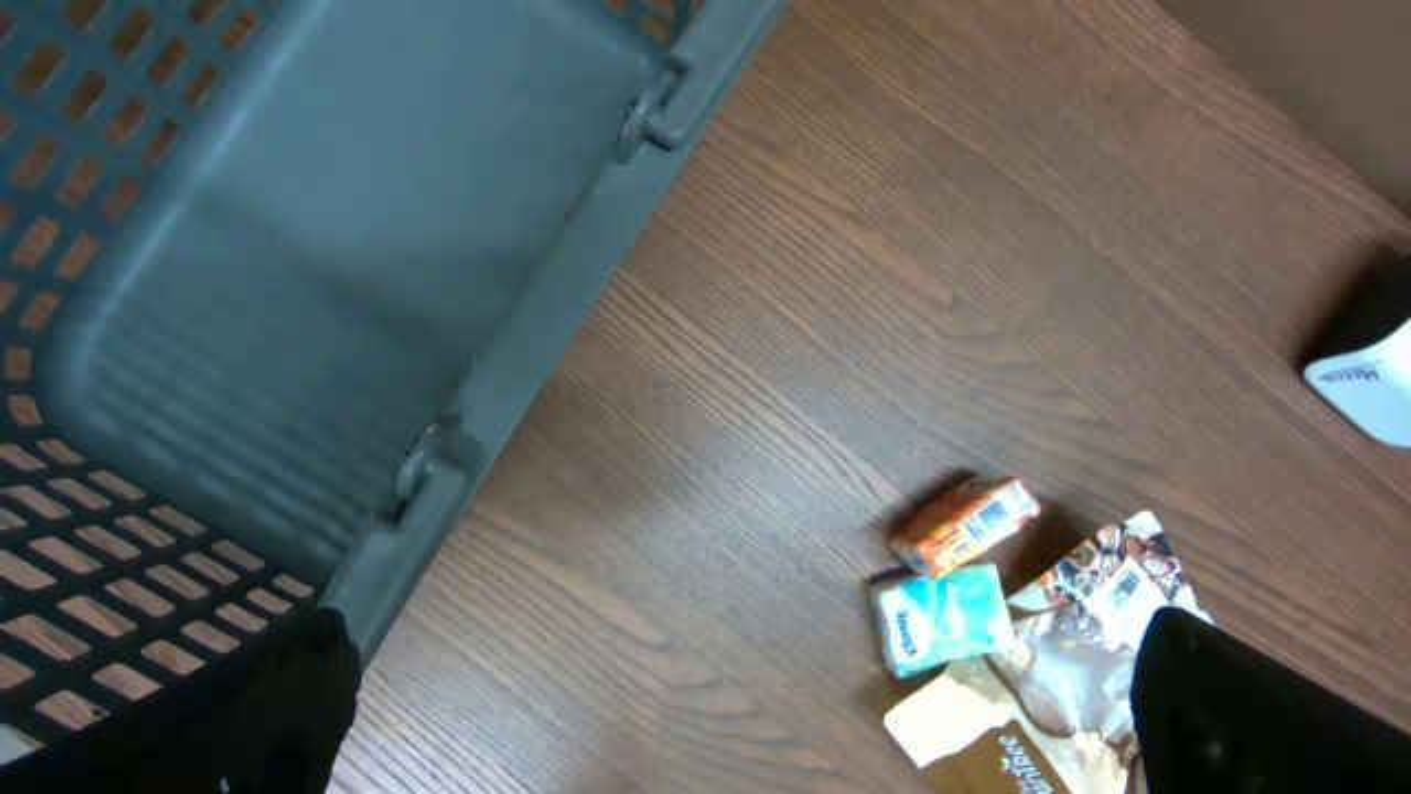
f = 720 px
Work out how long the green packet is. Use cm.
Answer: 7.6 cm.
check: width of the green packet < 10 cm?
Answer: Yes.
